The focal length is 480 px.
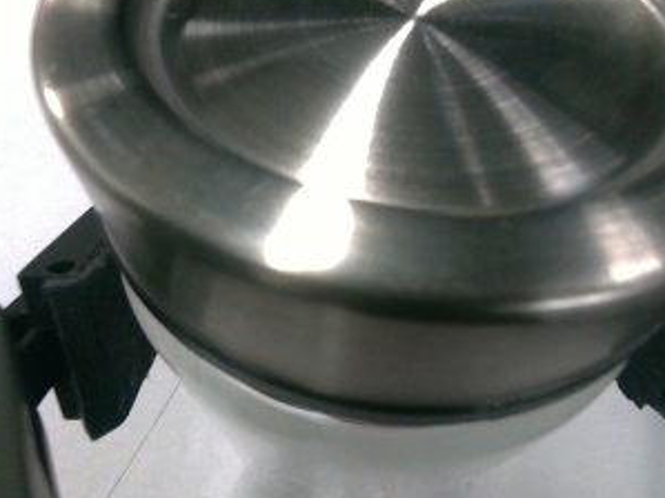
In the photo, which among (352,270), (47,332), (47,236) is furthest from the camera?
(47,236)

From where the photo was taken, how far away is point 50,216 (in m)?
0.22

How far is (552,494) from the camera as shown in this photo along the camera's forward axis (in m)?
0.17

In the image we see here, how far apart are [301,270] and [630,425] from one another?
189 mm

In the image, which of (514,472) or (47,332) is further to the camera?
(514,472)

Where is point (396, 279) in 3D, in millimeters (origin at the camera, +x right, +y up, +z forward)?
(6, -3, 45)

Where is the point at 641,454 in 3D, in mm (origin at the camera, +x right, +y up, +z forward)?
(114, -76, 174)

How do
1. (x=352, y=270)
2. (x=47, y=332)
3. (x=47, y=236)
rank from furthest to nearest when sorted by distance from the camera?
(x=47, y=236) → (x=47, y=332) → (x=352, y=270)

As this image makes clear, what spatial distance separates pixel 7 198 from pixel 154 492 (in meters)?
0.15

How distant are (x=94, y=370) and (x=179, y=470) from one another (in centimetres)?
10.5

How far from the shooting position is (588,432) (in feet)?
0.58

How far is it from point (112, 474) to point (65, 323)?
11.6 centimetres

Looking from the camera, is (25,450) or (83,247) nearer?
(25,450)

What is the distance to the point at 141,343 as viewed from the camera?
87 millimetres

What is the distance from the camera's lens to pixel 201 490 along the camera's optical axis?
0.528 ft

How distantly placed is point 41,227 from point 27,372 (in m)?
0.17

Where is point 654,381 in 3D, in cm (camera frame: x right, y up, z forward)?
(5.4, -2.2, 8.0)

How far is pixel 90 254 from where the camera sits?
0.256ft

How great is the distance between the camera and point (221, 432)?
0.17 metres

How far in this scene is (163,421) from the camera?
6.82 inches

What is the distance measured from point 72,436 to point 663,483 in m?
0.21

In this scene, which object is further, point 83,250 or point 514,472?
point 514,472

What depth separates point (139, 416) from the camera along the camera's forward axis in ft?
0.57
